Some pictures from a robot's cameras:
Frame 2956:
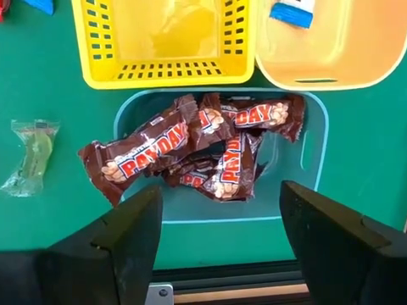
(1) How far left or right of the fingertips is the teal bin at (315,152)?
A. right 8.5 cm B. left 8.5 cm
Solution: A.
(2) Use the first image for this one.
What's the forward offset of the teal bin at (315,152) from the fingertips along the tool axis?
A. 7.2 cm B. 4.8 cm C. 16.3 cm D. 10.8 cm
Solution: D.
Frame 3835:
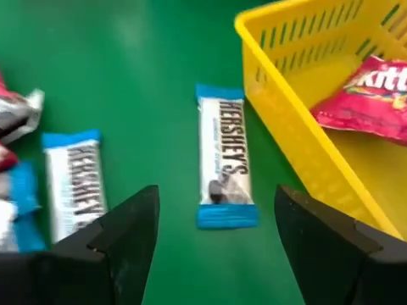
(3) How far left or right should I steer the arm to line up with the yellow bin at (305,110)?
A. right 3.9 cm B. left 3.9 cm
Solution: A.
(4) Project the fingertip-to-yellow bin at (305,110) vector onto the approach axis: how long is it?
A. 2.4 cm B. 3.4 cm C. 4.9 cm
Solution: A.
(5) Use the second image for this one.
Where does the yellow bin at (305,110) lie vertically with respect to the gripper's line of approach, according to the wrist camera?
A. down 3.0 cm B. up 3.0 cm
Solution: B.
